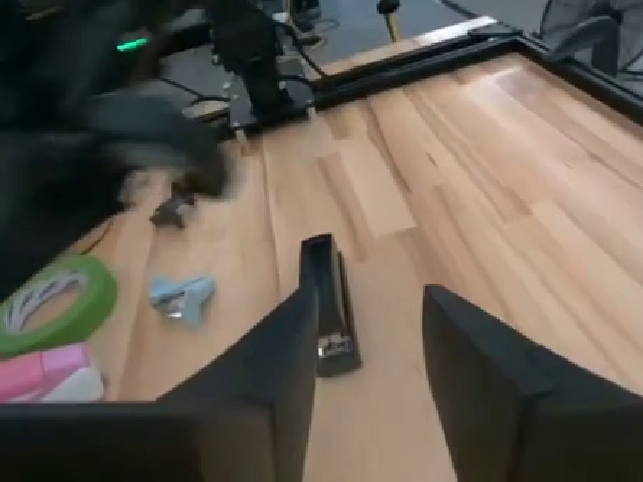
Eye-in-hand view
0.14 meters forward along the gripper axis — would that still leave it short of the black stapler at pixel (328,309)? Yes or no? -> yes
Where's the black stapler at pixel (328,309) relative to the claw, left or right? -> left
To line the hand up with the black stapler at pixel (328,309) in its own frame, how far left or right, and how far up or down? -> left 0.011 meters, down 0.110 meters
